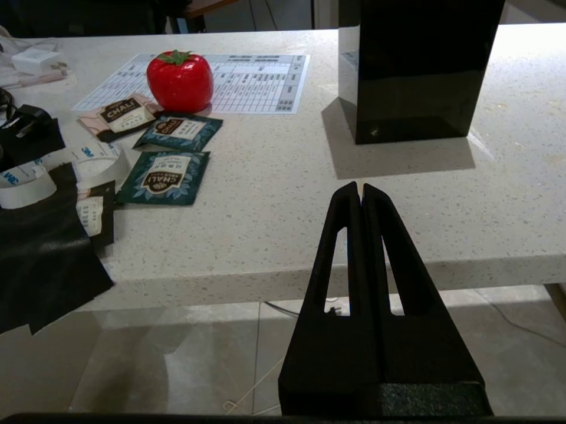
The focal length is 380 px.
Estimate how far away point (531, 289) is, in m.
1.314
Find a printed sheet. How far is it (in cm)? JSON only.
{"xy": [232, 82], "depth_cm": 56.7}
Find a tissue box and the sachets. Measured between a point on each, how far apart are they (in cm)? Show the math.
Tissue box: pixel (418, 65), depth ≈ 37.9 cm
Sachets: pixel (164, 177), depth ≈ 36.8 cm
Difference across the image ≈ 27.4 cm
Depth difference = 37.9 - 36.8 = 1.1 cm
Distance = √(difference across the image² + depth difference²) = √(27.4² + 1.1²) = 27.4 cm
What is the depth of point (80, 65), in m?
0.625
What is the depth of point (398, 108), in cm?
40.9
